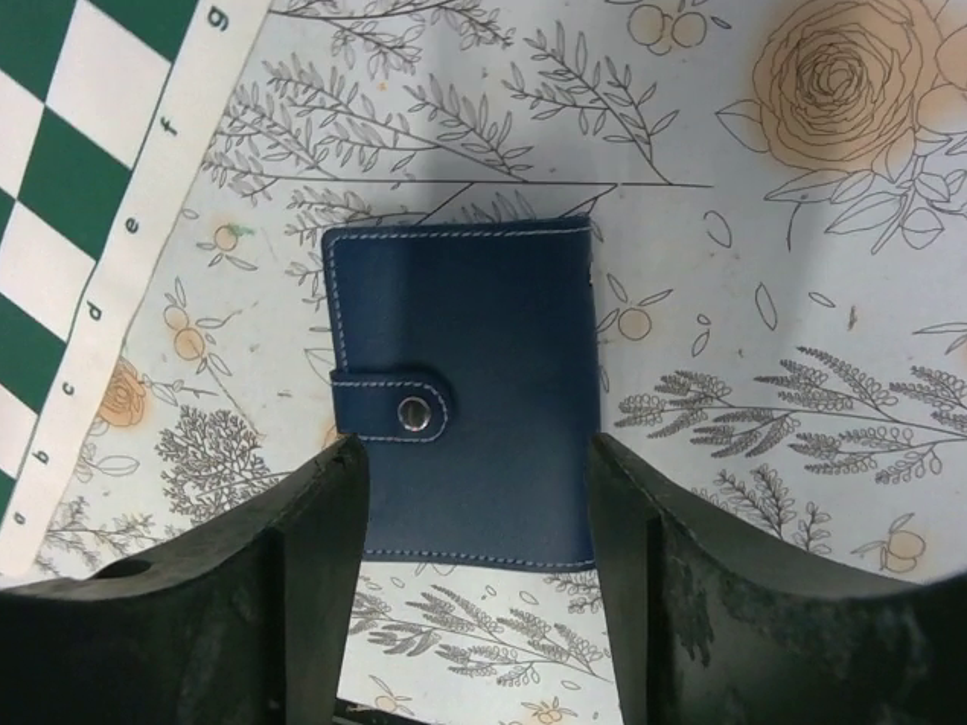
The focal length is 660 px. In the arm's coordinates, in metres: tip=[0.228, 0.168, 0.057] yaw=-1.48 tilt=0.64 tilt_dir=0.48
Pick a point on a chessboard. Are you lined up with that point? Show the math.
Chessboard: pixel (28, 104)
Spot straight below the gripper: (515, 394)
Gap right in the picture ≈ -0.167 m
Gap up in the picture ≈ 0.083 m
Picture right, in the arm's axes = (cos(yaw), sin(yaw)) = (cos(-1.48), sin(-1.48)) = (0.091, -0.996)
Picture up, in the arm's axes = (-sin(yaw), cos(yaw)) = (0.996, 0.091)
Move = gap right × picture right + gap up × picture up = -0.167 × (0.091, -0.996) + 0.083 × (0.996, 0.091) = (0.067, 0.174) m
Goal = tip + move = (0.228, 0.168) + (0.067, 0.174) = (0.295, 0.342) m
Distance to move = √(0.067² + 0.174²) = 0.186 m
Lined up (within 0.02 m)? 0.186 ≥ 0.02, so no
